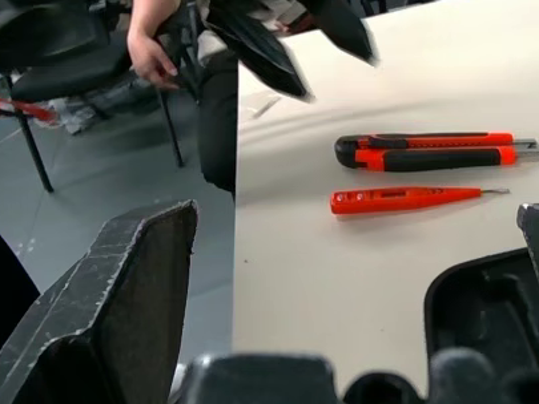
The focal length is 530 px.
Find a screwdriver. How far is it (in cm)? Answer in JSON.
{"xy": [394, 198], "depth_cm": 36.1}
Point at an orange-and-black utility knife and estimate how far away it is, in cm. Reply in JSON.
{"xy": [379, 152], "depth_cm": 39.7}
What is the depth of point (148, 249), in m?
0.073
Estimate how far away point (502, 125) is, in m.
0.413
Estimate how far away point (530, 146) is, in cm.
38.2
